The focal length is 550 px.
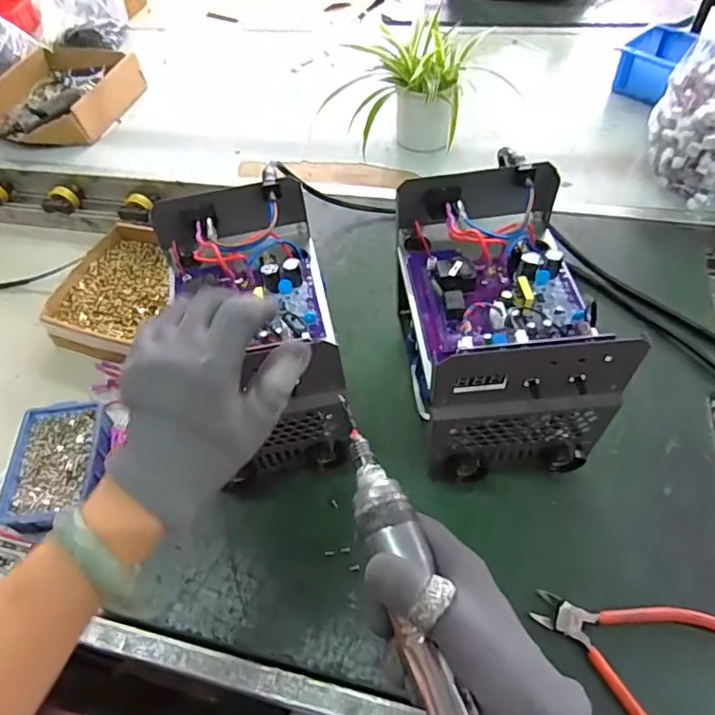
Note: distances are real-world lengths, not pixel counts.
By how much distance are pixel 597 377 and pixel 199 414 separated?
0.301 meters

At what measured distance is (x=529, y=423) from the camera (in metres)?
0.467

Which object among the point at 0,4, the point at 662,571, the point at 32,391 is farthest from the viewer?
the point at 0,4

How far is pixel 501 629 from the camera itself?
333 mm

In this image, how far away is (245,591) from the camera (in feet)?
1.639

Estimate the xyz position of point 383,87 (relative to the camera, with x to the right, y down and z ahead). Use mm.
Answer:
(37, -398, 801)

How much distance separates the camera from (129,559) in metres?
0.308

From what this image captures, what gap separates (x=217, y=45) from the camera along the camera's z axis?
1116 mm

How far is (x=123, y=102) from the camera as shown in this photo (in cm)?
97.8

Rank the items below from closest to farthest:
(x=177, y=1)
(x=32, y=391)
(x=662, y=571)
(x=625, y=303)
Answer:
(x=662, y=571), (x=625, y=303), (x=32, y=391), (x=177, y=1)

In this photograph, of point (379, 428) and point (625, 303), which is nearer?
point (379, 428)

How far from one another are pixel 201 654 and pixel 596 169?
807 mm

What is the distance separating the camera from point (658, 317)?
2.071 feet

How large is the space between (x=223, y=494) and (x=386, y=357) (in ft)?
0.774

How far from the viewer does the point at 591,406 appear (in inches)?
17.62

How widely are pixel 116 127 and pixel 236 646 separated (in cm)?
88.4

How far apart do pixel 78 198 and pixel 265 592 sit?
0.748 meters

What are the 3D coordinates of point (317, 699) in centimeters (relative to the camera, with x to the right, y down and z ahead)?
(-3.3, 27.5, 45.1)

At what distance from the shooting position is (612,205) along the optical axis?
75.7 cm

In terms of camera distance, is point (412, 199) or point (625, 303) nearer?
point (412, 199)

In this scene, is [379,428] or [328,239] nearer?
[379,428]

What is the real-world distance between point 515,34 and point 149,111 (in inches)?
27.66

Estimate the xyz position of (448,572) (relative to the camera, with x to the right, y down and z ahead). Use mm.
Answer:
(56, 134, 352)
